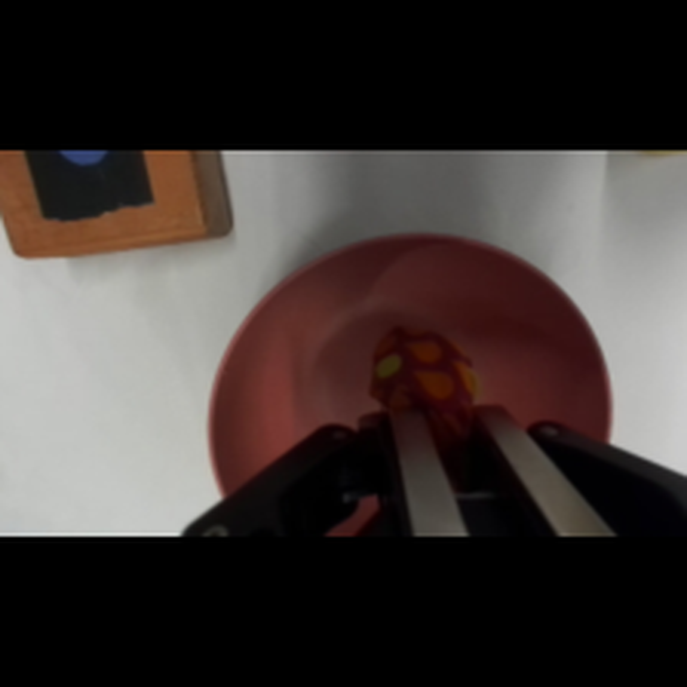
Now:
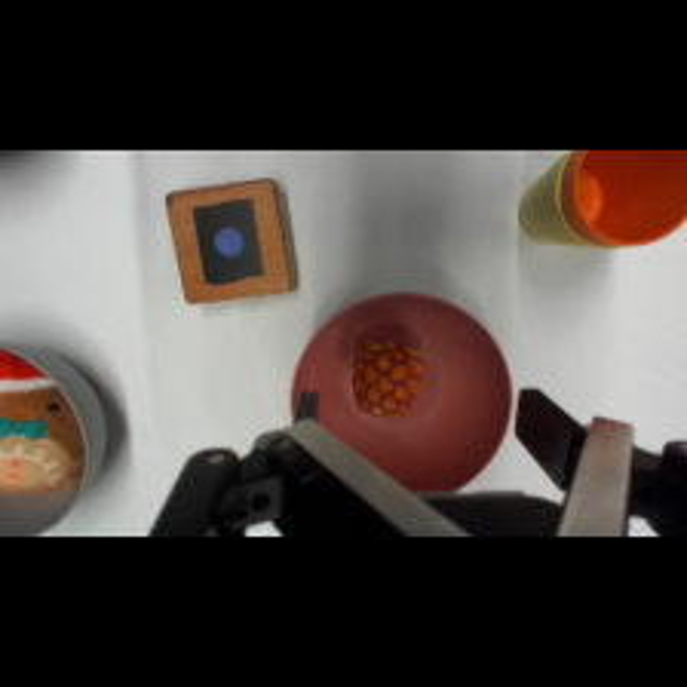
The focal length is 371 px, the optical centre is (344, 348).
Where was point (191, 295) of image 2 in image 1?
[19, 241]
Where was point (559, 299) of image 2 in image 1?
[661, 251]
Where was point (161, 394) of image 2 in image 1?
[16, 411]
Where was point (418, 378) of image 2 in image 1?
moved
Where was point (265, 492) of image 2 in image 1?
on the gripper
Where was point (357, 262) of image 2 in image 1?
[332, 187]
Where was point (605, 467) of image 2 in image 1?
on the gripper
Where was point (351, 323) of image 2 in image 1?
[321, 293]
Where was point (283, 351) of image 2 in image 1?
[213, 339]
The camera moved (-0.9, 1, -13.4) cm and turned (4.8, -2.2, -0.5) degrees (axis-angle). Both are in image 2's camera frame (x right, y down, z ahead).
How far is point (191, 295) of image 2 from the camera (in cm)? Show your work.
Match in image 1: (19, 241)
Lens distortion: small
Without the rotation = (19, 241) rotated by (-4.8, 2.2, 0.5) degrees = (50, 274)
Parallax in x = 50 - 191 = -141 px
Pixels from centre = 50 - 344 = -294 px
Depth = (focal length * move right - pixels from centre * move ahead) / parallax = (371 * (-0.9) - (-294) * (-13.4)) / (-141) = (-333.9 - 3939.6) / (-141) = -4273.5 / (-141) = 30.3 cm
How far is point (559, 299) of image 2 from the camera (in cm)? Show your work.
Match in image 1: (661, 251)
Lens distortion: small
Without the rotation = (661, 251) rotated by (-4.8, 2.2, 0.5) degrees = (681, 284)
Parallax in x = 681 - 559 = 122 px
Pixels from centre = 681 - 344 = 337 px
Depth = (focal length * move right - pixels from centre * move ahead) / parallax = (371 * (-0.9) - 337 * (-13.4)) / 122 = (-333.9 - (-4515.8)) / 122 = 4181.9 / 122 = 34.3 cm
